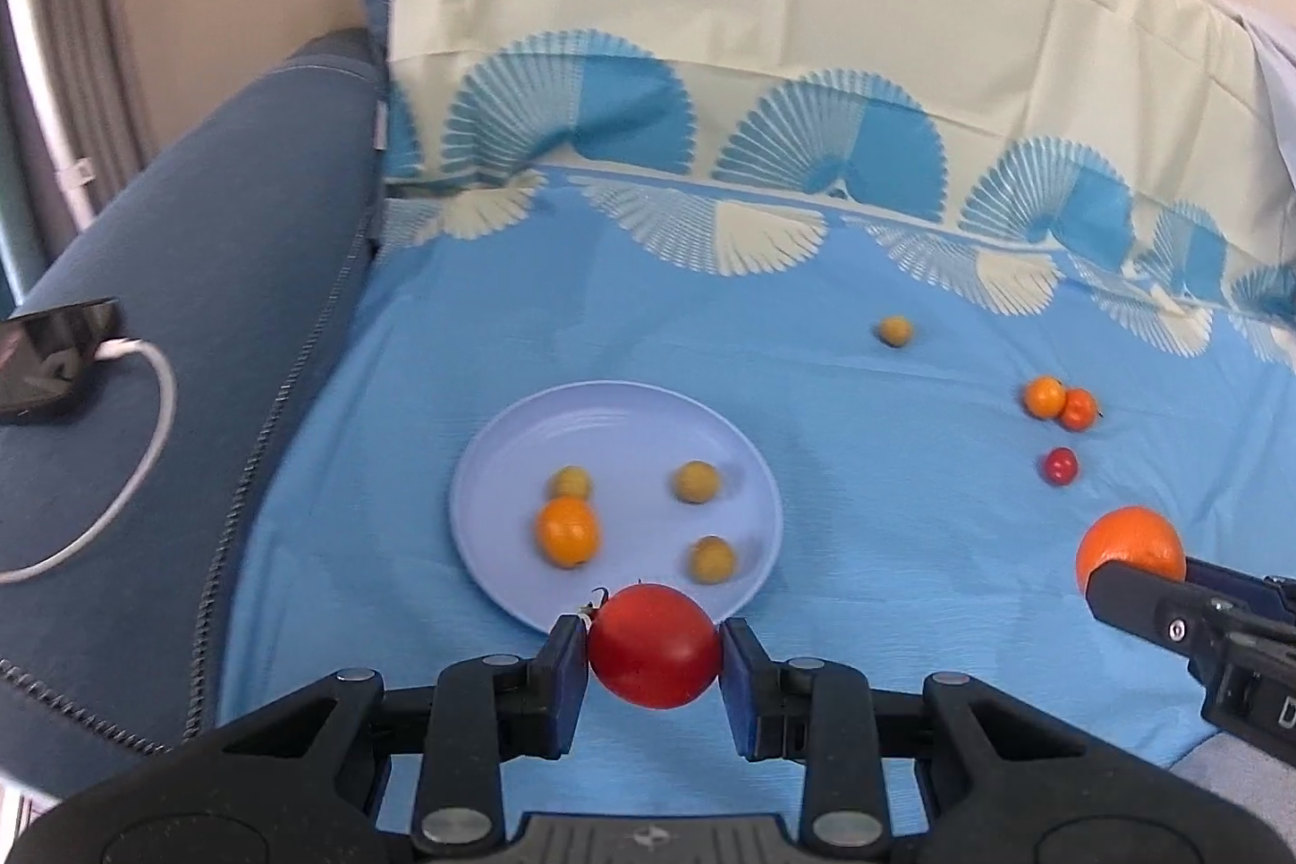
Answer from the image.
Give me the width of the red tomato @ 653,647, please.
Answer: Around 2.7 centimetres.
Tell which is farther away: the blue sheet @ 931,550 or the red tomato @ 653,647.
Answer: The blue sheet.
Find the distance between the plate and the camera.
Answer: Around 44.2 centimetres.
